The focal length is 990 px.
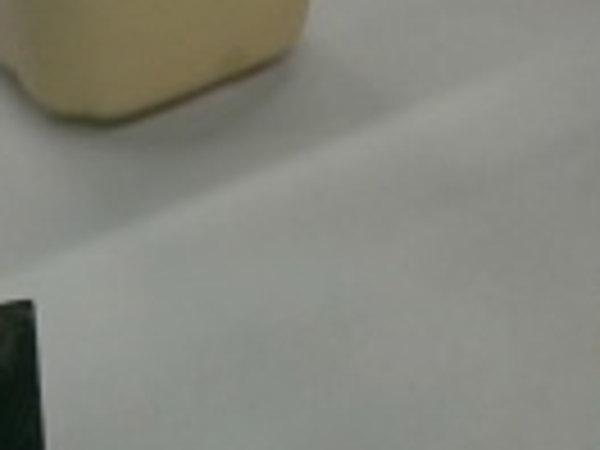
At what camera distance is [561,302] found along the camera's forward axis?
224 mm

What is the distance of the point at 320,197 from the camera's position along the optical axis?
244 millimetres

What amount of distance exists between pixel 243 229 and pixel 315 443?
0.203 ft

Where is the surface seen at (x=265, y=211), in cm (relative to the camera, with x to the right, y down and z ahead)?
(-0.9, -0.3, 23.9)

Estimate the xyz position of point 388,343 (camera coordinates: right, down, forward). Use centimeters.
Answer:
(1.9, 2.6, 21.2)

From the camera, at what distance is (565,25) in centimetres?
30.6

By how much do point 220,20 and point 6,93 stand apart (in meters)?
0.065

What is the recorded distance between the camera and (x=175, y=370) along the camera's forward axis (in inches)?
7.99

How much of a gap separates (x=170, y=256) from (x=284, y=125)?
0.184 ft

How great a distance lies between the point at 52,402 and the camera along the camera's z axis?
195 mm

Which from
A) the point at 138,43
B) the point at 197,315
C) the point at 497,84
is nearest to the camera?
the point at 197,315

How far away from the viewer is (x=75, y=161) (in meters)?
0.249

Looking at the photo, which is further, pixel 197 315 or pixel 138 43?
pixel 138 43

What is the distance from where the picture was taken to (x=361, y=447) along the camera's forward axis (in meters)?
0.192

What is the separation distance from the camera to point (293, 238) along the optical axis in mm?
233

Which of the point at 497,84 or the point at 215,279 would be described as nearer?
the point at 215,279

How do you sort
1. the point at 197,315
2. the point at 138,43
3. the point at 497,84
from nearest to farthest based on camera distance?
the point at 197,315 → the point at 138,43 → the point at 497,84

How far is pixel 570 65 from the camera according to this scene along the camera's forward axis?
0.292 m

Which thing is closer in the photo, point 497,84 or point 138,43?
point 138,43

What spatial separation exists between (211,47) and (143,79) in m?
0.020

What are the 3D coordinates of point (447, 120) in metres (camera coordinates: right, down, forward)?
(0.039, -0.028, 0.270)

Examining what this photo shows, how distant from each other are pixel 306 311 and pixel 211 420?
0.036m
